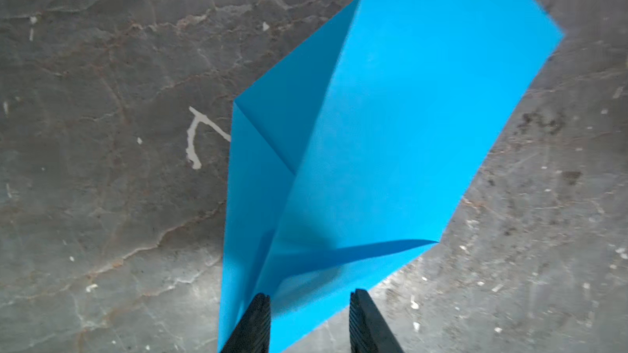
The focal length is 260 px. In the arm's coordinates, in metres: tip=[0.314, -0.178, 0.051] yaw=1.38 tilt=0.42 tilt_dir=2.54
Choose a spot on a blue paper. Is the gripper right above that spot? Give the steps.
Blue paper: pixel (404, 106)
Where the gripper would land: (294, 262)
Gap right in the image ≈ 0.030 m
Gap up in the image ≈ 0.067 m
Image right, in the arm's axes = (cos(yaw), sin(yaw)) = (cos(1.38), sin(1.38)) = (0.190, 0.982)
Image up, in the arm's axes = (-sin(yaw), cos(yaw)) = (-0.982, 0.190)
Move = gap right × image right + gap up × image up = 0.030 × (0.190, 0.982) + 0.067 × (-0.982, 0.190) = (-0.060, 0.042) m
Goal = tip + move = (0.314, -0.178) + (-0.060, 0.042) = (0.254, -0.136) m
Length of the move = √((-0.060)² + 0.042²) = 0.073 m
Lined up (within 0.02 m)? 0.073 ≥ 0.02, so no
